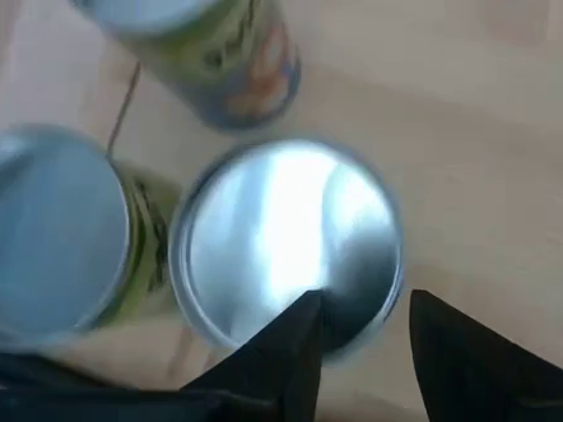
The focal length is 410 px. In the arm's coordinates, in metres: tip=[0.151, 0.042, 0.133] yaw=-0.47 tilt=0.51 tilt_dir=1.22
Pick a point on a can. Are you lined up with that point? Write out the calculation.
Can: pixel (49, 222)
Where the gripper would land: (363, 305)
Gap right in the image ≈ -0.095 m
Gap up in the image ≈ 0.025 m
Image right, in the arm's axes = (cos(yaw), sin(yaw)) = (cos(-0.47), sin(-0.47)) = (0.892, -0.453)
Image up, in the arm's axes = (-sin(yaw), cos(yaw)) = (0.453, 0.892)
Move = gap right × image right + gap up × image up = -0.095 × (0.892, -0.453) + 0.025 × (0.453, 0.892) = (-0.073, 0.065) m
Goal = tip + move = (0.151, 0.042) + (-0.073, 0.065) = (0.078, 0.107) m
Length of the move = √((-0.073)² + 0.065²) = 0.098 m
Lined up (within 0.02 m)? 0.098 ≥ 0.02, so no
